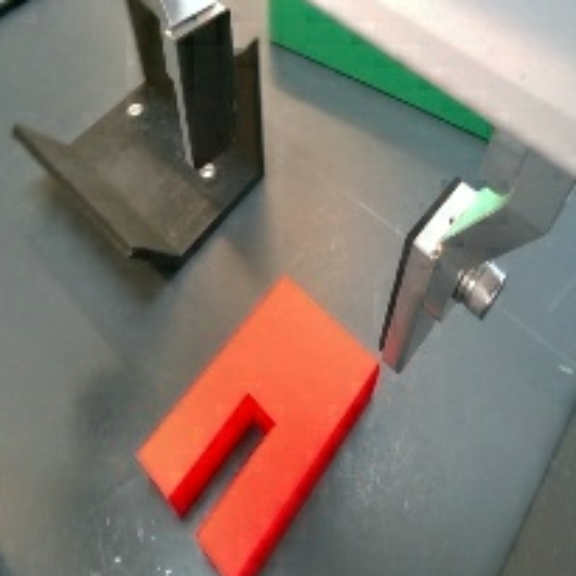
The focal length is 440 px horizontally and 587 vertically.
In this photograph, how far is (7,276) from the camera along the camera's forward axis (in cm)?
26.5

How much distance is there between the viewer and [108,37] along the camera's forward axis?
378 mm

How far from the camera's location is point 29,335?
24.6 cm

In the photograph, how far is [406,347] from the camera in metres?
0.127

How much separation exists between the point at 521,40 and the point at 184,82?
0.363 feet

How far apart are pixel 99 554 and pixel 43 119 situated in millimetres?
254

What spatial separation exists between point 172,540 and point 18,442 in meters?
0.093

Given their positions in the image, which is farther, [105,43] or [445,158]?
[105,43]

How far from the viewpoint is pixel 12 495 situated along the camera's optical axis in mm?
206

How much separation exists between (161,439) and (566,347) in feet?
0.708

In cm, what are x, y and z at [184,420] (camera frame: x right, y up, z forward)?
(-4.8, -4.6, 19.8)

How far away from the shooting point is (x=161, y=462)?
0.621 ft

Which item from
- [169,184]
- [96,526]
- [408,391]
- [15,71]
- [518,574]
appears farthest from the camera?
[15,71]

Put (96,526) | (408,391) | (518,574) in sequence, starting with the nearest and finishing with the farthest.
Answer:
(518,574), (96,526), (408,391)

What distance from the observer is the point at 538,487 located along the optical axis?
0.679ft

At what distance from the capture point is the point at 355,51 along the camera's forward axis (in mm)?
333

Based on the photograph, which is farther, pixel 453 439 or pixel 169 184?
pixel 169 184

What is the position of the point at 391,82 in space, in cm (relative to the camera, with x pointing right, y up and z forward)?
(7.7, 11.3, 33.0)

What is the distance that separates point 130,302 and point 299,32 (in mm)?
209

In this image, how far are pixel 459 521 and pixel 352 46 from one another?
0.255m

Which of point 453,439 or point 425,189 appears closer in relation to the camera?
point 453,439

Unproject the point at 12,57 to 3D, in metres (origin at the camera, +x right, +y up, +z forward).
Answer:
(-0.233, 0.146, 0.368)

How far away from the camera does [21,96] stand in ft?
1.131
